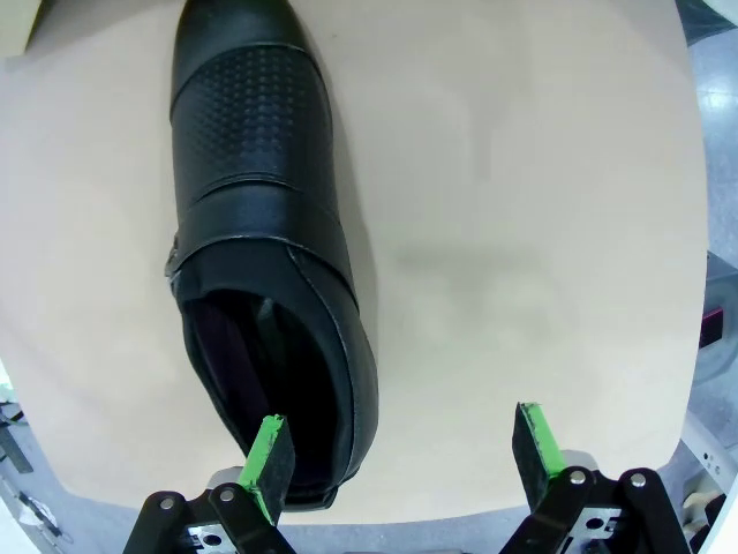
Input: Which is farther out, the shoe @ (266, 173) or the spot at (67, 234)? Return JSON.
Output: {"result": "spot at (67, 234)"}
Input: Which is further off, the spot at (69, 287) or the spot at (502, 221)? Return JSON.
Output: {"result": "spot at (69, 287)"}
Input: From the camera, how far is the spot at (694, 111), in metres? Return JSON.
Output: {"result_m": 0.19}
